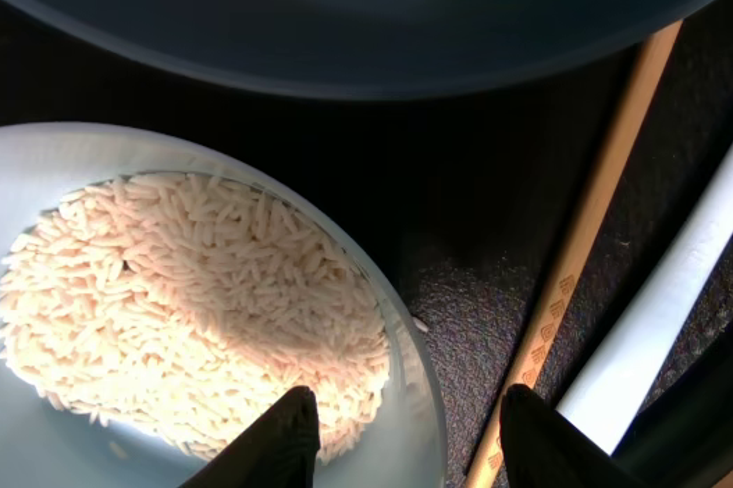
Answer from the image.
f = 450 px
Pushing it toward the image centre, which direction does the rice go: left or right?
right

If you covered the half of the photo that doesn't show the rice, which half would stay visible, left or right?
left

